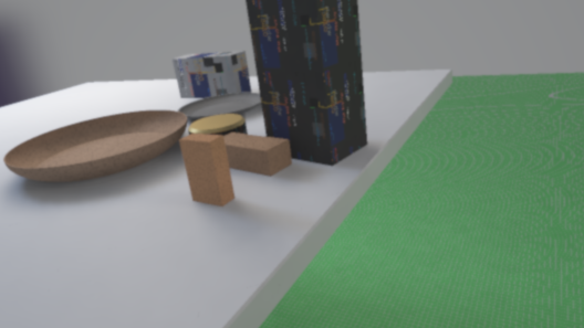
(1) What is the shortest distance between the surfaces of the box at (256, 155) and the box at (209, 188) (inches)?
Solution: 2.4
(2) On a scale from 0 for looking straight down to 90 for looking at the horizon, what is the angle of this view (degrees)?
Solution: 69
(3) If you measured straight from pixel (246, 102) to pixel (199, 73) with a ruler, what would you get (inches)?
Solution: 6.3
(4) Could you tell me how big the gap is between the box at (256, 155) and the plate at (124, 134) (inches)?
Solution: 3.0
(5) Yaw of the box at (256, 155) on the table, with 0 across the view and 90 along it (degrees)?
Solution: 38
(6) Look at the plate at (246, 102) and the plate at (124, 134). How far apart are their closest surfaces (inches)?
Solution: 1.4
